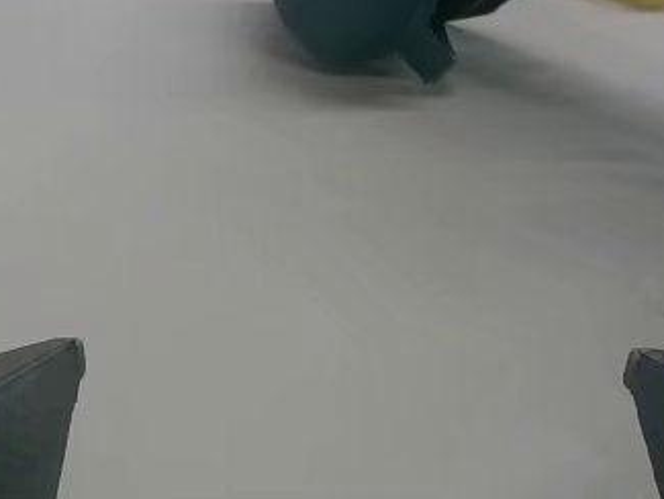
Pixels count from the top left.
What is the depth value of the surface at (413, 39)? Reply in plain English.
It's about 34.9 centimetres away.
I want to know how far the surface at (317, 93) is from the surface at (3, 424). Reply in plain English.
Best guess: 28.8 centimetres.
How far back from the lens is the surface at (317, 93)? Reply in plain English.
The surface at (317, 93) sits about 34.8 centimetres away.
Find the distance between the surface at (413, 109) and the surface at (413, 39). Reply in plain English.
That's roughly 2.9 centimetres.
Tell me how far into the scene the surface at (3, 424) sits, measured from the camera. Reply in plain English.
It's roughly 7.3 centimetres from the lens.
Measure the straight-line distance from the surface at (393, 17) to the surface at (338, 88). Reply in plain English.
Just about 3.7 centimetres.
